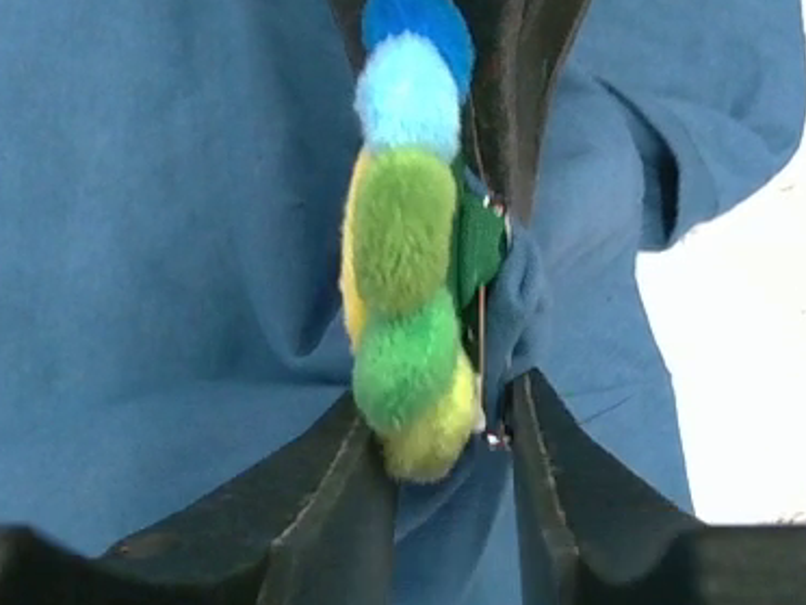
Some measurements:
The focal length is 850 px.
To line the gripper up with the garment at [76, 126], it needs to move 0.10 meters left.
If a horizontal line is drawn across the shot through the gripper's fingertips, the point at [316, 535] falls below it.
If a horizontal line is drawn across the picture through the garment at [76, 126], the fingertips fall below it.
